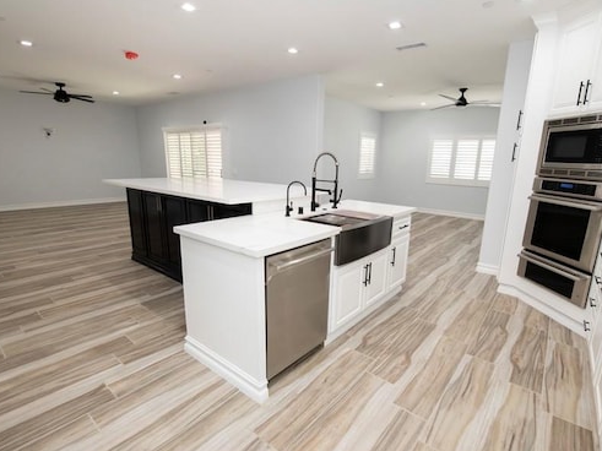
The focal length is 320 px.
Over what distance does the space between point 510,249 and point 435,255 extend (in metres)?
1.52

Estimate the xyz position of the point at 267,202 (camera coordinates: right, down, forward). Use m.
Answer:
(-0.27, -0.19, 2.76)

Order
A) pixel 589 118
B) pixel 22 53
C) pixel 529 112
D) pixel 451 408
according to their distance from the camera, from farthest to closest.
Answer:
pixel 22 53
pixel 529 112
pixel 589 118
pixel 451 408

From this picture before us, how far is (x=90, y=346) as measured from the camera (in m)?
2.43

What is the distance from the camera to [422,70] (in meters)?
4.67

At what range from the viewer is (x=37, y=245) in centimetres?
502

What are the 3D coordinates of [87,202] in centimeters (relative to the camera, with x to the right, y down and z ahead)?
(-557, -58, 885)

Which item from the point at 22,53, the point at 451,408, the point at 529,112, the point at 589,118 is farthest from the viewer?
the point at 22,53

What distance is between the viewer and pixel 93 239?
5420 mm

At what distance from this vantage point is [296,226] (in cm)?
227

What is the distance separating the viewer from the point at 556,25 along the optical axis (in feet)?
9.26

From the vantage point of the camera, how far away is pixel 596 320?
2.05 metres

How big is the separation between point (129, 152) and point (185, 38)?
22.0 ft

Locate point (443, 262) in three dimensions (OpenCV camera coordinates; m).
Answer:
(1.98, 0.52, 4.36)

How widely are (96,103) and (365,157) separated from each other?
712cm

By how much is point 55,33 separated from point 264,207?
3228mm

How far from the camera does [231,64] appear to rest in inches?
185

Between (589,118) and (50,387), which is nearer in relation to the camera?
(50,387)

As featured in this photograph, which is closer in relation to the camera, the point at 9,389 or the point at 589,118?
the point at 9,389

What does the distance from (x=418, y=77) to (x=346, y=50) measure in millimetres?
1722

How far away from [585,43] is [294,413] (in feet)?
11.5

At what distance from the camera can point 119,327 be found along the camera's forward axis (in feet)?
8.83

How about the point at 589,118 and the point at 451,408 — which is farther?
the point at 589,118
